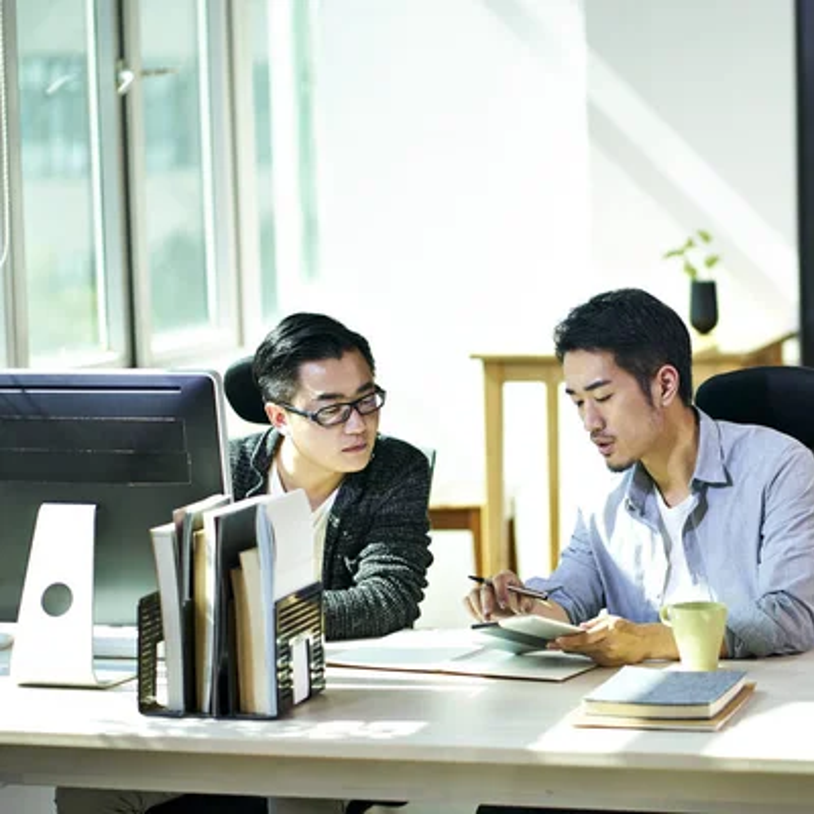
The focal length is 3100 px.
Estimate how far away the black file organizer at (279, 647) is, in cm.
388.1
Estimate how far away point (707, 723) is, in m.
3.654
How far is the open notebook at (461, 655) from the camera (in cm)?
431.2
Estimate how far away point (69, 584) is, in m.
4.107
